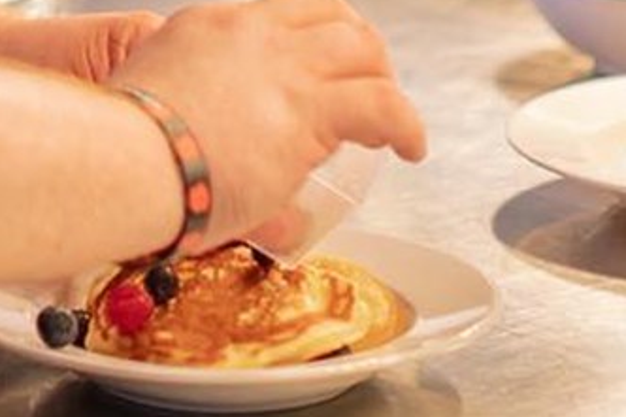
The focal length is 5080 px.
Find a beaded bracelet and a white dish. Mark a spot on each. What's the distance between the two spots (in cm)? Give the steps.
Beaded bracelet: at (183, 163), depth ≈ 241.6 cm
White dish: at (255, 387), depth ≈ 247.9 cm
Gap in the image plane ≈ 12.2 cm
Depth gap = 247.9 - 241.6 = 6.3 cm
Total distance = sqrt(gap in the image plane^2 + depth gap^2) = sqrt(12.2^2 + 6.3^2) = 13.7 cm
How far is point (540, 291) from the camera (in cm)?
266.8
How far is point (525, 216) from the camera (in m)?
2.769
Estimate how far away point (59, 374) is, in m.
2.570
